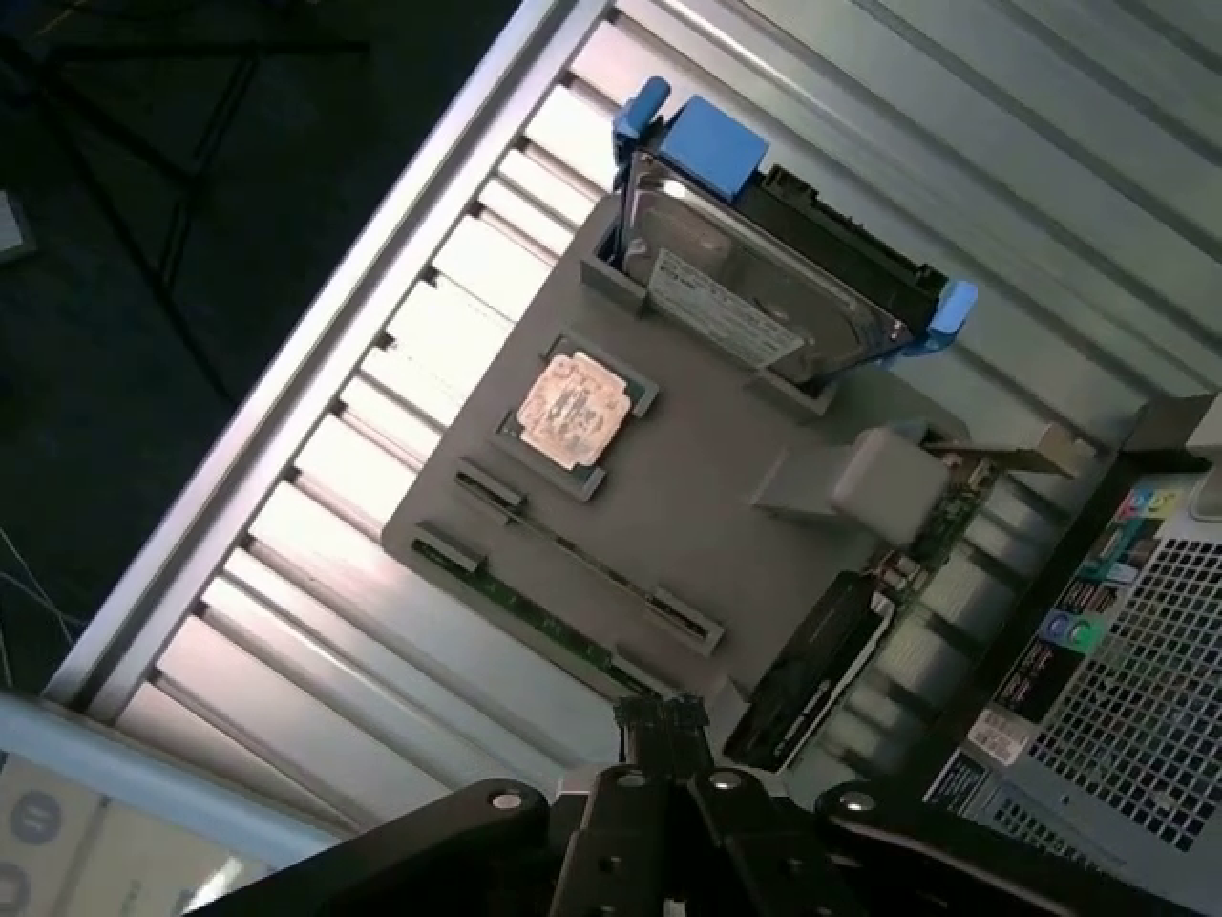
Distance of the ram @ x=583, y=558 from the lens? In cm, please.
around 35.3 centimetres
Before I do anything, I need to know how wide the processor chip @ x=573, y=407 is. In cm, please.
around 4.4 centimetres
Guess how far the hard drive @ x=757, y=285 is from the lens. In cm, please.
around 24.8 centimetres
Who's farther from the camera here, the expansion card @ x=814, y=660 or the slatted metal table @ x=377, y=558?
the slatted metal table
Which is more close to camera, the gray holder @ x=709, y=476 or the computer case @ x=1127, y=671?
the computer case
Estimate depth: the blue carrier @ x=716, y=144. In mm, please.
around 214 millimetres
